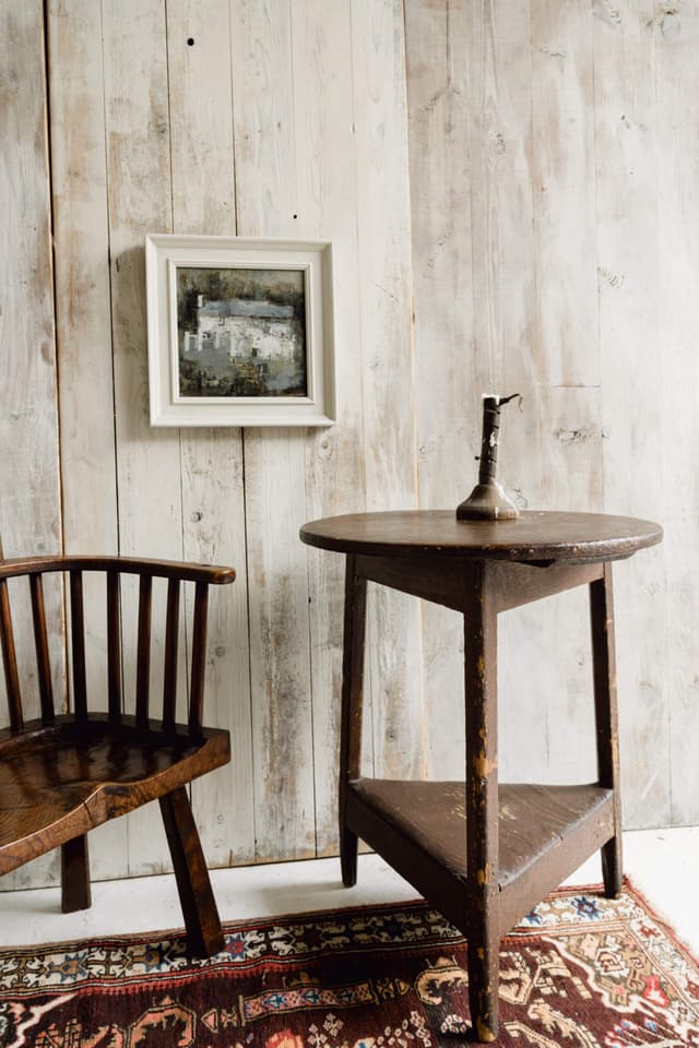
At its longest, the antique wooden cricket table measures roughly 0.71 m.
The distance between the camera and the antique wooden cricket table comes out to 1.17 m.
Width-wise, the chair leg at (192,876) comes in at 0.05 m.
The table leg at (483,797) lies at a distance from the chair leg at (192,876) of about 0.46 m.
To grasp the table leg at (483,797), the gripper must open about 0.04 m.
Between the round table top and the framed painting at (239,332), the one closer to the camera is the round table top.
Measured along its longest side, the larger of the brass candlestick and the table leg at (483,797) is the table leg.
